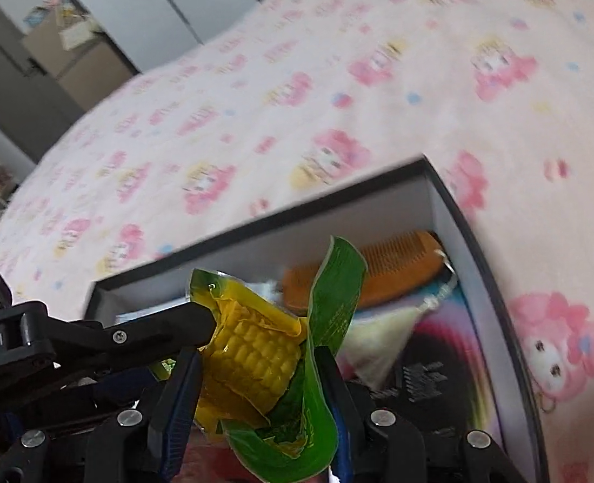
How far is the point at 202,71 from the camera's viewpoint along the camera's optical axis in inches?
29.30

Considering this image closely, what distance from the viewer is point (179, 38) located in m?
1.46

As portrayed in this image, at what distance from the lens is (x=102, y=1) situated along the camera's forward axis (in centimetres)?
116.8

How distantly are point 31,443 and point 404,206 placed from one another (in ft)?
0.75

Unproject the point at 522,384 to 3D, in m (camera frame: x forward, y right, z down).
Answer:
(0.106, 0.096, 0.056)

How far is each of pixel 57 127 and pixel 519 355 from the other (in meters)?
2.93

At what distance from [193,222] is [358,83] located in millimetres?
283

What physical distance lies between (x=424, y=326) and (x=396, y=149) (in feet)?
0.65

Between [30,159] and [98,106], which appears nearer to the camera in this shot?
[98,106]

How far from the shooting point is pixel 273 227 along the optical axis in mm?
225

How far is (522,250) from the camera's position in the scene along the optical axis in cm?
20.0

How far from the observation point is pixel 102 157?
0.69 metres

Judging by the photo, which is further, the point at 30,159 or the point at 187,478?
the point at 30,159

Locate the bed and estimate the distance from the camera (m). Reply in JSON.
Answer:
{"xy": [421, 33], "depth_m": 0.364}

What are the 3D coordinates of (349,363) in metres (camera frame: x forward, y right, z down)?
(0.198, 0.034, 0.075)

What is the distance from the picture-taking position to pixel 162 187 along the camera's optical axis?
0.47m

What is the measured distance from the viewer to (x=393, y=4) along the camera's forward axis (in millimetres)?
430
